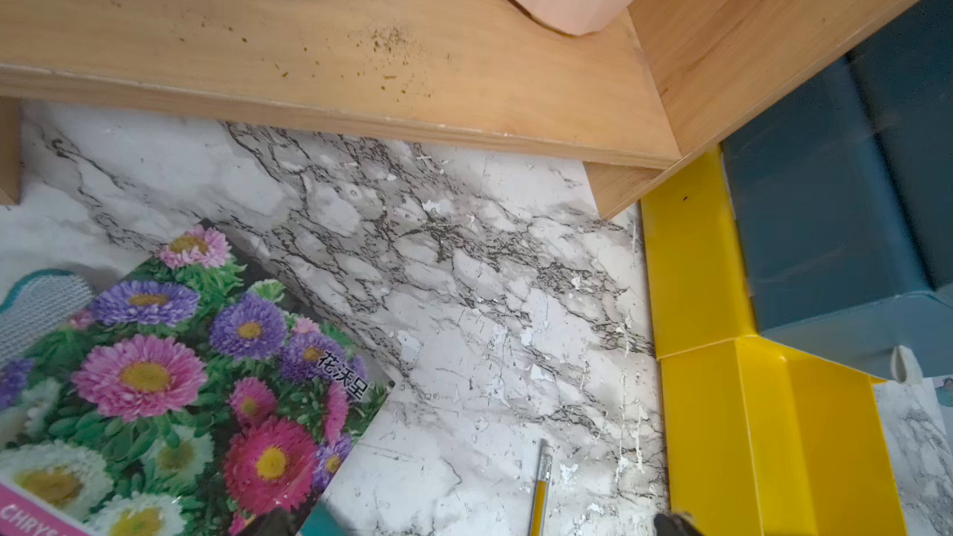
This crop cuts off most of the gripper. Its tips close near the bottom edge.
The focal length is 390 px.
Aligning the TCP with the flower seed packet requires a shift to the left.
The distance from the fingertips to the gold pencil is 15 centimetres.
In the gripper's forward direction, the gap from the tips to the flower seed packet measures 5 centimetres.
